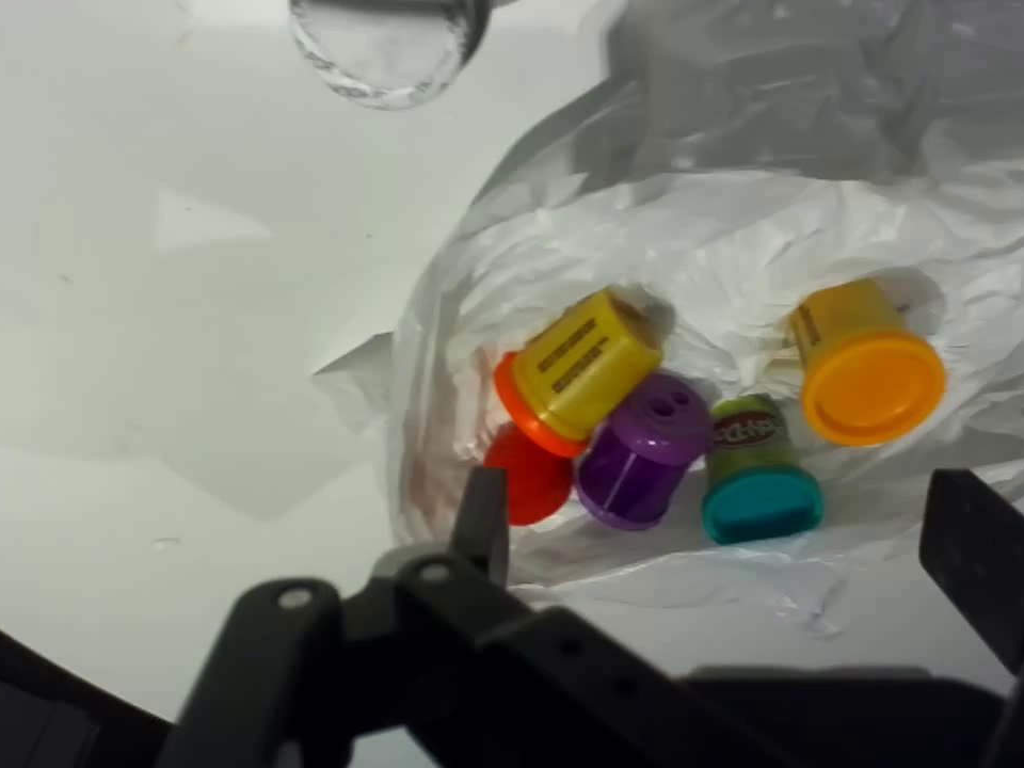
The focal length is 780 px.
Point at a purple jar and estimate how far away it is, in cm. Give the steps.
Position in the image: (642, 454)
Edges: (600, 519), (689, 383)
Size in pixels = √((689 - 600)² + (519 - 383)²) = 163 px
True size ≈ 7.2 cm
Distance = focal length · true size / size in pixels = 780 · 7.2 / 163 = 34.5 cm
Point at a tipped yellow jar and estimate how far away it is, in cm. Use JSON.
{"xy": [586, 363], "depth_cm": 29.7}
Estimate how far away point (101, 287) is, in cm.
31.8
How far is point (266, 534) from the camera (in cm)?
42.2
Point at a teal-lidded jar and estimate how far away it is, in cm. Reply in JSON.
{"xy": [763, 502], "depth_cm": 32.7}
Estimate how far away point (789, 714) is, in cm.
8.9
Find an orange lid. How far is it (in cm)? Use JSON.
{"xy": [872, 385], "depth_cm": 29.0}
